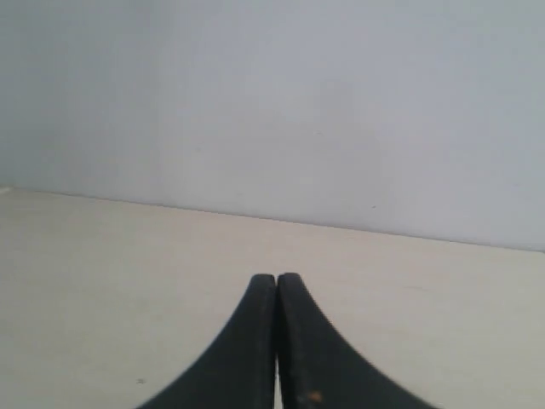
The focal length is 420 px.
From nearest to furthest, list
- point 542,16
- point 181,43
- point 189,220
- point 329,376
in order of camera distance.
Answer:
point 329,376 → point 542,16 → point 181,43 → point 189,220

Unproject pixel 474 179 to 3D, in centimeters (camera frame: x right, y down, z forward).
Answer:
(30.3, -1.5, 62.9)

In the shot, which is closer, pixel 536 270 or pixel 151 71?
pixel 536 270

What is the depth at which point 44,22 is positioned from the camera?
0.692 meters

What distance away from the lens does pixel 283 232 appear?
0.707 meters

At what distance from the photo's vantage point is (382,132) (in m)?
0.634

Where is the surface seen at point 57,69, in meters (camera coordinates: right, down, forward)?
(-0.364, -0.204, 0.722)

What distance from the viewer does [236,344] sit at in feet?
0.264

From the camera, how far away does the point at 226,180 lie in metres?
0.734

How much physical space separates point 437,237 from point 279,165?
0.281 metres

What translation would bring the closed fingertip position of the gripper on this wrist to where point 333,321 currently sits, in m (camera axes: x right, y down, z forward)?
(0.073, 0.124, 0.381)

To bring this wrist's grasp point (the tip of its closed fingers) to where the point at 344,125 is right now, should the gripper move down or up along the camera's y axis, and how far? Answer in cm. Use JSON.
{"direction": "up", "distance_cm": 13.1}

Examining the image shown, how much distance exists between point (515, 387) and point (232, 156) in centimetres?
49.3

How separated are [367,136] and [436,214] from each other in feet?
0.549

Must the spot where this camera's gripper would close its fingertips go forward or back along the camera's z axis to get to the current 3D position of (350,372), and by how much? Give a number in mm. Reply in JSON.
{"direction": "back", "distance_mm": 50}

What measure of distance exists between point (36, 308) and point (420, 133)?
0.576m

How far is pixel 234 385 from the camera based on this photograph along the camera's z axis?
67 mm

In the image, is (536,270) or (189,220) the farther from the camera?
(189,220)

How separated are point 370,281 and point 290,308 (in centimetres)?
50.5

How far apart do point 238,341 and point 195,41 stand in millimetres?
627

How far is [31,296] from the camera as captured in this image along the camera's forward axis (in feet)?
1.847

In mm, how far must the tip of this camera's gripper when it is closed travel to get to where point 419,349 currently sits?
397

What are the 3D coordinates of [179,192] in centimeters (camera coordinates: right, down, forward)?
(-16.8, 0.5, 76.9)

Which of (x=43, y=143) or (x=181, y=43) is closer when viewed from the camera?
(x=181, y=43)

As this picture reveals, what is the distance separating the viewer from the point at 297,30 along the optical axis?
60.2 cm

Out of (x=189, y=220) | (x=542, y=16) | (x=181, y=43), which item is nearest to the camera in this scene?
(x=542, y=16)

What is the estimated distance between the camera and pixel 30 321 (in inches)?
20.39
